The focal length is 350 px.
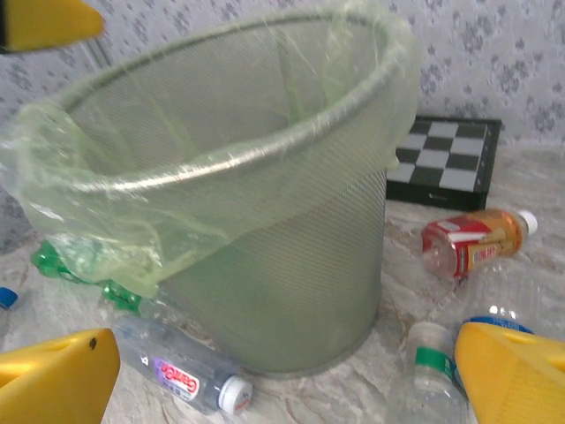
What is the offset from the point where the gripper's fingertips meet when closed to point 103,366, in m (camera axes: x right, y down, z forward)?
(-0.047, 0.004, -0.006)

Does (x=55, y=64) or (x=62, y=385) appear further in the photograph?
(x=55, y=64)

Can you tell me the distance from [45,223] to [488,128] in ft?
1.884

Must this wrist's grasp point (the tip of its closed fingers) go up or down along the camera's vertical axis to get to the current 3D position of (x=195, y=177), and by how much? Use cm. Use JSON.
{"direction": "up", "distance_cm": 5.1}

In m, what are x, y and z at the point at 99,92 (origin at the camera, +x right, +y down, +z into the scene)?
(-0.163, -0.106, 0.302)

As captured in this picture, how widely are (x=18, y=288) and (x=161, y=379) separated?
379 mm

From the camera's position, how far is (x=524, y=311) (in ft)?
1.160

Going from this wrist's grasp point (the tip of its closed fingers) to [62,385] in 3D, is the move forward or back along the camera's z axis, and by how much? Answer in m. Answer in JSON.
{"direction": "back", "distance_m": 0.021}

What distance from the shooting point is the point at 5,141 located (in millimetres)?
235

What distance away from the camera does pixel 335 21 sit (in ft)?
0.916

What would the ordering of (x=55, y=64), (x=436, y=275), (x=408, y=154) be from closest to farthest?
(x=436, y=275) → (x=408, y=154) → (x=55, y=64)

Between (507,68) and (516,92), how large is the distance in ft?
0.138

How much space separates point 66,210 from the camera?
18.7 centimetres

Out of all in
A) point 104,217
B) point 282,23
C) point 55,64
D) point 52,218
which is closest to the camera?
point 104,217

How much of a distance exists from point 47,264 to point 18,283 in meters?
0.100

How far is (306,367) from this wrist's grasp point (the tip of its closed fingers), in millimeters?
274

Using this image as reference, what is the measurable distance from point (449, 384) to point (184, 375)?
0.248m

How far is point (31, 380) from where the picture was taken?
65 mm

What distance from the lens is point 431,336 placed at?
320 mm

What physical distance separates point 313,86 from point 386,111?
17.5 centimetres

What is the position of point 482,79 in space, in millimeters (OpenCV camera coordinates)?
(308, -205, 528)

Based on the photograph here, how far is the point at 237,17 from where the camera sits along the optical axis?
62.0 cm

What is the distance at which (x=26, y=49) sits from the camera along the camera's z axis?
22.9 centimetres

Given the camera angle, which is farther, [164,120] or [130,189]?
[164,120]

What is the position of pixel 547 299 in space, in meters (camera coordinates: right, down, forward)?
(0.278, 0.091, 0.359)

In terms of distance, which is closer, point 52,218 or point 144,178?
point 144,178

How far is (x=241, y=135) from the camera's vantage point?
0.406 m
